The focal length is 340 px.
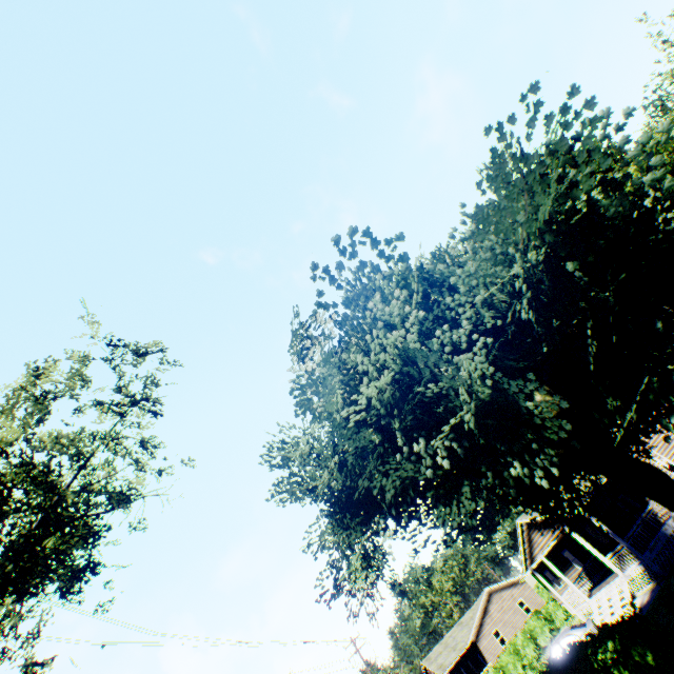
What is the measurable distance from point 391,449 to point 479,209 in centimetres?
592

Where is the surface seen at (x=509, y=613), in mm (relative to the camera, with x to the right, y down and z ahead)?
(21220, 34069, 41531)

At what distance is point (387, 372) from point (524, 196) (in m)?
3.98

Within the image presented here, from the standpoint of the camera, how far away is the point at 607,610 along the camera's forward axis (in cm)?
2098

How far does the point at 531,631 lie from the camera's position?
32375 millimetres

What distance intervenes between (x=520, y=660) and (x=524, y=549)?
44.8 ft

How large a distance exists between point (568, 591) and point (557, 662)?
55.9 feet

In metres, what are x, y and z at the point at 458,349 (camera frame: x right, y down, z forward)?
(3.34, 0.33, 9.24)

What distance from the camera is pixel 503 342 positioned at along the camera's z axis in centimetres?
908

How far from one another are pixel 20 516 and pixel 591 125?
60.7 ft

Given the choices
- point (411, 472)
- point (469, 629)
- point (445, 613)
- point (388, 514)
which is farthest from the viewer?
point (445, 613)

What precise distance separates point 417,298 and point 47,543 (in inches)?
786

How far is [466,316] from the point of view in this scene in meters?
7.25

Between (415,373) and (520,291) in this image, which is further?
(520,291)

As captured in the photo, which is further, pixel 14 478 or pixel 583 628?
pixel 583 628

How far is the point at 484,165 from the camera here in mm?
49781

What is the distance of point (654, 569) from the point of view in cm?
1825

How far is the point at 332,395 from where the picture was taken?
26.1ft

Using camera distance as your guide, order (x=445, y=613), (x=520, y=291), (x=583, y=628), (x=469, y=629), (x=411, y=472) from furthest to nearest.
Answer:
(x=445, y=613) > (x=469, y=629) > (x=583, y=628) > (x=520, y=291) > (x=411, y=472)

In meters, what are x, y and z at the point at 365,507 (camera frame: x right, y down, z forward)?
(0.88, 5.15, 10.20)

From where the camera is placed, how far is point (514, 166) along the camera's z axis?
5855 mm

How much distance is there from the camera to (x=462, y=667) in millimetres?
46281

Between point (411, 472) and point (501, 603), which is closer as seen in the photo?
point (411, 472)
